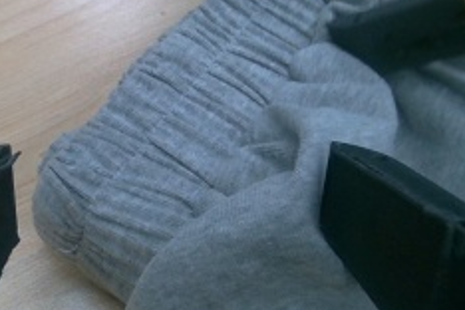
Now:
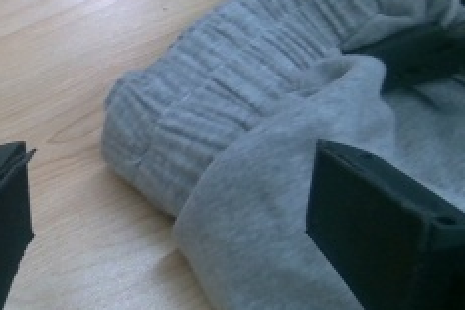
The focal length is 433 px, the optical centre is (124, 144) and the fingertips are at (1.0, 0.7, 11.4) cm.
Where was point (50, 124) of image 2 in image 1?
[44, 136]
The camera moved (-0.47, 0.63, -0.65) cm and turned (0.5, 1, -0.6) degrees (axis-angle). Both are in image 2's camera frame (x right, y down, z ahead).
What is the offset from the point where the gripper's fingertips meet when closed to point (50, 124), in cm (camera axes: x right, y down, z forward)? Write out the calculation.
In image 1: (44, 136)
Lens distortion: small
Without the rotation = (44, 136) rotated by (-0.5, -1, 0.6) degrees = (36, 139)
Parallax in y = 139 - 124 = 15 px
Pixels from centre = 139 - 144 = -5 px
Depth = (focal length · move down - pixels from centre · move ahead) / parallax = (433 · 0.63 - (-5) · (-0.65)) / 15 = (272.79 - 3.25) / 15 = 269.54 / 15 = 18.0 cm
Right of the camera = (x - centre x) · depth / focal length = (50 - 124) · 18.0 / 433 = -3.1 cm
Down from the camera = (y - centre y) · depth / focal length = (124 - 144) · 18.0 / 433 = -0.8 cm
From the fingertips = (right, down, depth) - fingertips = (-3.1, -0.8, 18.0) - (1.0, 0.7, 11.4) = (-4.1, -1.5, 6.6) cm
Between the fingers? no
